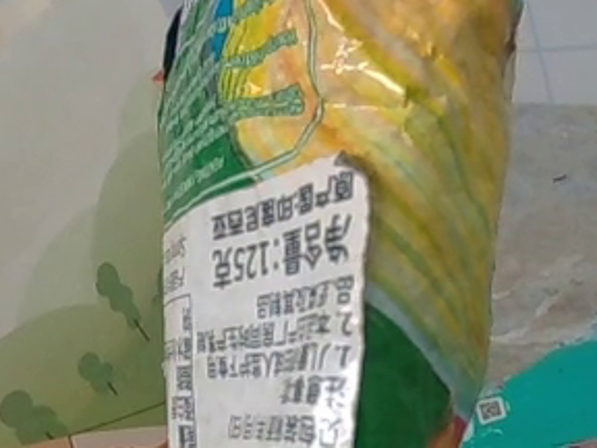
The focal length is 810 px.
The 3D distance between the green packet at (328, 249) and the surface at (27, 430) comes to 23.3 centimeters.
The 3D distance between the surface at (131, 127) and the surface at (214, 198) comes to 24.5 centimeters.
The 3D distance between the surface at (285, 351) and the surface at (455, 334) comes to 1.3 centimeters.
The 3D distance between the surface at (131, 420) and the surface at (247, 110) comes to 24.0 centimeters.
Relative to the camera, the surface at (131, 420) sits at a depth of 28.8 centimeters.
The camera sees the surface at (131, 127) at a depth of 30.8 centimeters.
